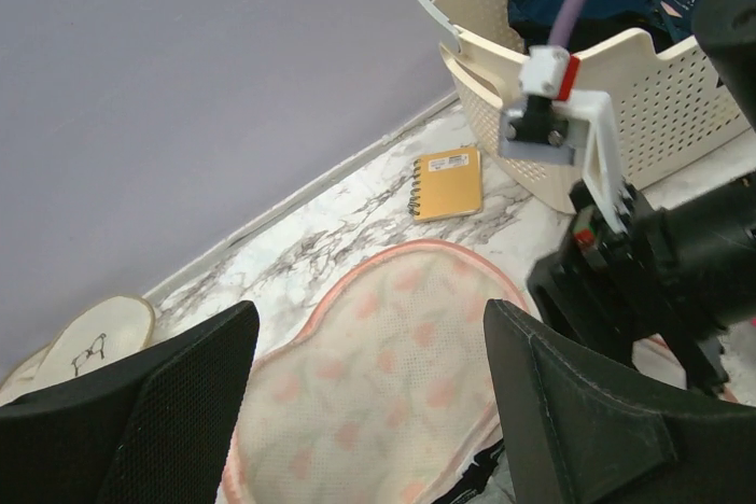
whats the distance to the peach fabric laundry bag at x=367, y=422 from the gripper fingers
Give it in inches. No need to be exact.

The fingertips are 12in from the peach fabric laundry bag at x=367, y=422.

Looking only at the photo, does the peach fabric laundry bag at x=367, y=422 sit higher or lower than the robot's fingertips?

The peach fabric laundry bag at x=367, y=422 is lower in the photo.

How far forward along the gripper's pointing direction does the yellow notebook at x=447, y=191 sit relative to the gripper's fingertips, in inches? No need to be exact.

About 13in along the axis.

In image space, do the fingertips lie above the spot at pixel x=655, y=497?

Yes.

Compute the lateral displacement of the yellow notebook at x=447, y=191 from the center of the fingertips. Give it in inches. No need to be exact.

3in right or so.

